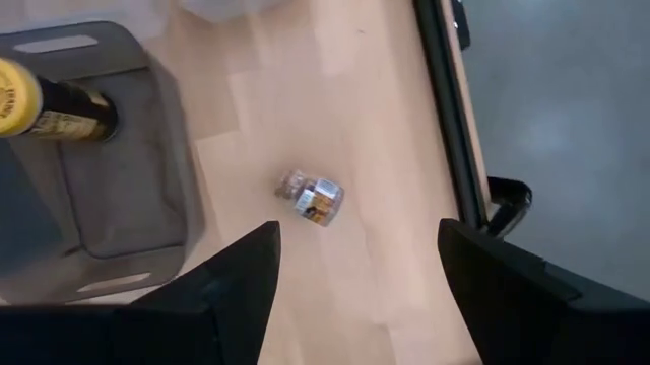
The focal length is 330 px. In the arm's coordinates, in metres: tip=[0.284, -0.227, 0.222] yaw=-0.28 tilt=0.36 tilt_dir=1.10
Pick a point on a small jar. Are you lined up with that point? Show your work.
Small jar: pixel (311, 196)
Where the gripper would land: (319, 202)
Gap right in the picture ~ -0.007 m
Gap up in the picture ~ 0.006 m
Picture right, in the arm's axes = (cos(yaw), sin(yaw)) = (cos(-0.28), sin(-0.28)) = (0.961, -0.276)
Picture up, in the arm's axes = (-sin(yaw), cos(yaw)) = (0.276, 0.961)
Move = gap right * picture right + gap up * picture up = -0.007 * (0.961, -0.276) + 0.006 * (0.276, 0.961) = (-0.005, 0.008) m
New position = tip + move = (0.284, -0.227) + (-0.005, 0.008) = (0.279, -0.219) m
Distance to move = sqrt((-0.005)**2 + 0.008**2) = 0.009 m
Lined up (within 0.02 m)? 0.009 < 0.02, so yes
